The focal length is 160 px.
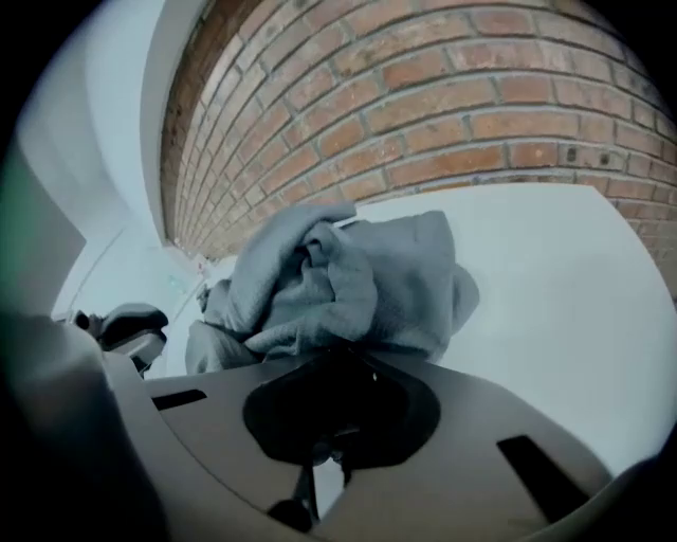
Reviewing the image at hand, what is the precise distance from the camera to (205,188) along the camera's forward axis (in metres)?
0.533

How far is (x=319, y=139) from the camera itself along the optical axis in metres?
0.287

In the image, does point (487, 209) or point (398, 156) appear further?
point (398, 156)

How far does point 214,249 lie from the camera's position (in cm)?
103.0

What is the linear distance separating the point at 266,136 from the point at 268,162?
0.242 feet

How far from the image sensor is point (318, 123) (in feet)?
0.853

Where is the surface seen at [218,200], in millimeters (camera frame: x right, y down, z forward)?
(-569, -313, 565)

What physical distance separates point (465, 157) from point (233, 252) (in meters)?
1.199

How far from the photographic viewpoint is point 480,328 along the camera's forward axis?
93 millimetres

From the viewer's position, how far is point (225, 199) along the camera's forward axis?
544 mm

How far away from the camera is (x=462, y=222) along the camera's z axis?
0.556ft

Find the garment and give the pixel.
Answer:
[339, 281]

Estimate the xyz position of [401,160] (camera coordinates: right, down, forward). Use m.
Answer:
(0.110, -0.220, 0.272)

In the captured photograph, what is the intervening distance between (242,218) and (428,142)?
0.708 meters

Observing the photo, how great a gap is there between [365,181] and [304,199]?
0.192 m

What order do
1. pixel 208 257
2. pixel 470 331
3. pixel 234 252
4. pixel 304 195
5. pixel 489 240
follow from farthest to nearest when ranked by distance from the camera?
pixel 208 257 → pixel 234 252 → pixel 304 195 → pixel 489 240 → pixel 470 331

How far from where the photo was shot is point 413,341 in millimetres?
105

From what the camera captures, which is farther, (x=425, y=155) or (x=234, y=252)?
(x=234, y=252)
